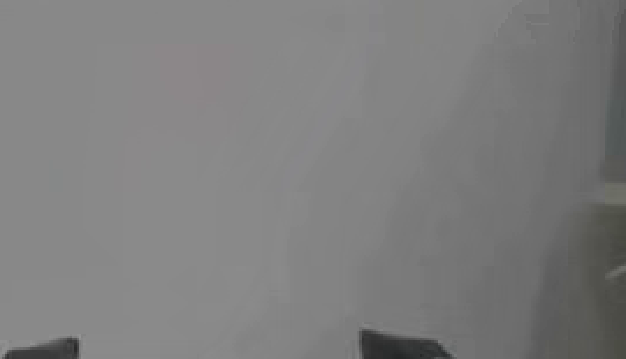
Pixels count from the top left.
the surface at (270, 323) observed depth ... 24.0 inches
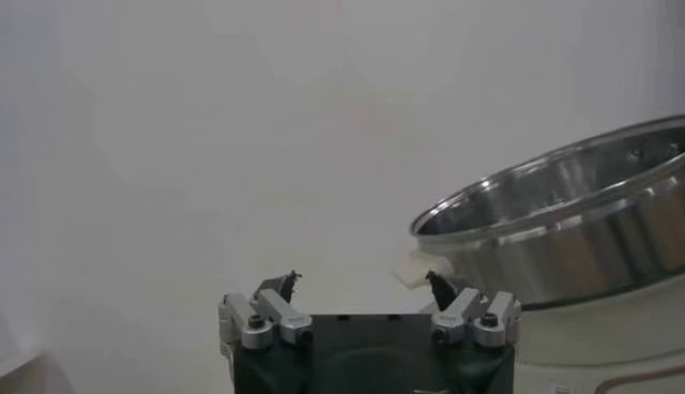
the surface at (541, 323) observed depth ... 10.7 inches
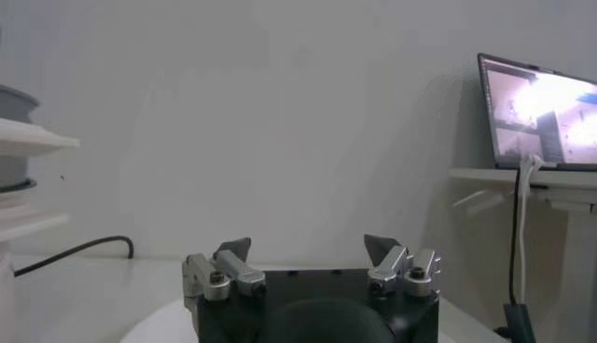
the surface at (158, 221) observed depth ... 21.6 inches
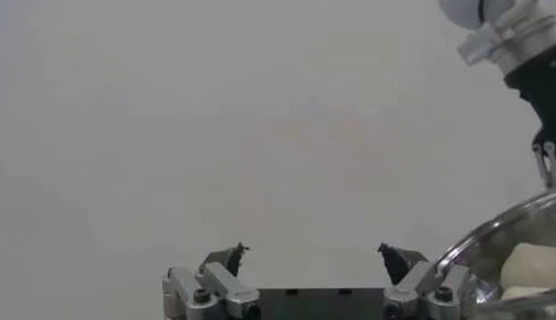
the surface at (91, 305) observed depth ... 25.4 inches
